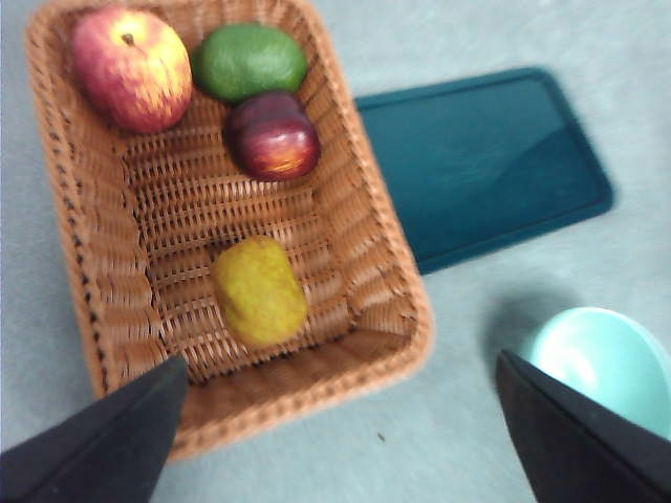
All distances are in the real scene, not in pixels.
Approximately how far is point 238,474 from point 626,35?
60.2 cm

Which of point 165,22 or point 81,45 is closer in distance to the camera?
point 81,45

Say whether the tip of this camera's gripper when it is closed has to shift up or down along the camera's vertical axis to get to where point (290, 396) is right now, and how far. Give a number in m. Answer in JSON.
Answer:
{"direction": "down", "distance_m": 0.051}

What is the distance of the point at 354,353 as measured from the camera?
1.006 ft

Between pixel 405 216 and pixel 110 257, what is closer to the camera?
pixel 110 257

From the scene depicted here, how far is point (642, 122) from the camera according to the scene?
505 millimetres

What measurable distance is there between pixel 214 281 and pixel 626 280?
364 mm

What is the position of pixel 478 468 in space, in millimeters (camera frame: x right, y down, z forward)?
(98, 157, 346)

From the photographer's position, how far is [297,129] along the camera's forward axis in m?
0.32

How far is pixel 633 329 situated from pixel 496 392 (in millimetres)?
109

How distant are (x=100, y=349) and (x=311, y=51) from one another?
247 millimetres

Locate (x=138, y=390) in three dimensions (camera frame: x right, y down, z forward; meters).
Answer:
(-0.043, 0.029, 0.101)

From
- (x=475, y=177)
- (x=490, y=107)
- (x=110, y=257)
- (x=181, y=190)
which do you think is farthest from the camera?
(x=490, y=107)

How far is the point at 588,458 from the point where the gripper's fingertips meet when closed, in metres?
0.06

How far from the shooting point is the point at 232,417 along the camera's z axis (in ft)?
0.84

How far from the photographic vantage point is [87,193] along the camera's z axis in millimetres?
284

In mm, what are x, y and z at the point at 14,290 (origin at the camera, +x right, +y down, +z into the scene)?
(-210, 25, 304)

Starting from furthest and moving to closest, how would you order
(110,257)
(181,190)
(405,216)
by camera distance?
(405,216)
(181,190)
(110,257)

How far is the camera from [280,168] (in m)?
0.32

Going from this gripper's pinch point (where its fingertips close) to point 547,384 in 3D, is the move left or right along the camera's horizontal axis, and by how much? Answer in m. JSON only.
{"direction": "right", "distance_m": 0.042}

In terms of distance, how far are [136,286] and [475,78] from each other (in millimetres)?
357

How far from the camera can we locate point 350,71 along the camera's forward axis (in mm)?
426

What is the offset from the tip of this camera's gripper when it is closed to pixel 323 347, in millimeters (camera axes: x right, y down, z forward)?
(-15, 36, 206)

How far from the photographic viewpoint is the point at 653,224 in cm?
46.4

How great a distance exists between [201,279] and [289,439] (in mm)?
124

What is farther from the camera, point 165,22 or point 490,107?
point 490,107

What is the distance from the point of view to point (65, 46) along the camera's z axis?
0.31 meters
